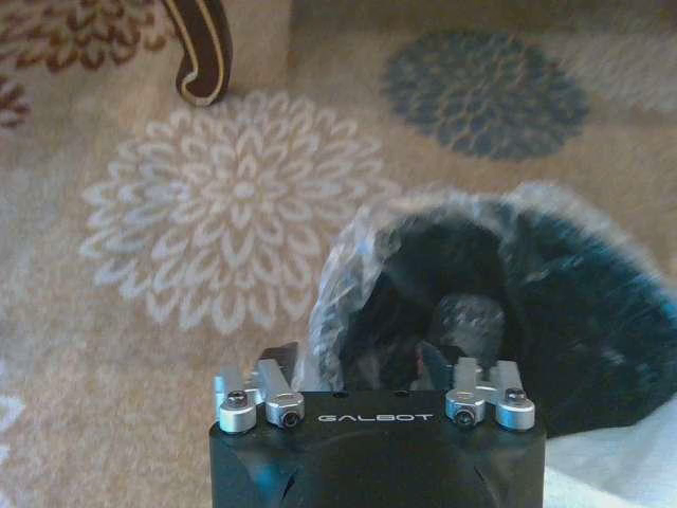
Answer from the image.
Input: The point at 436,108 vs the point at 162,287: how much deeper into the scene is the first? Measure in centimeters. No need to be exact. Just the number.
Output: 20
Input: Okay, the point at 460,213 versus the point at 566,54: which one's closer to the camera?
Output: point at 460,213
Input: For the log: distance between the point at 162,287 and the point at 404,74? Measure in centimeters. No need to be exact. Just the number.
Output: 57
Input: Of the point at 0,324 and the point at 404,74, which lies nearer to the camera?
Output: point at 0,324
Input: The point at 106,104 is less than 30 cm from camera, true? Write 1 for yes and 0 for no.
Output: 0
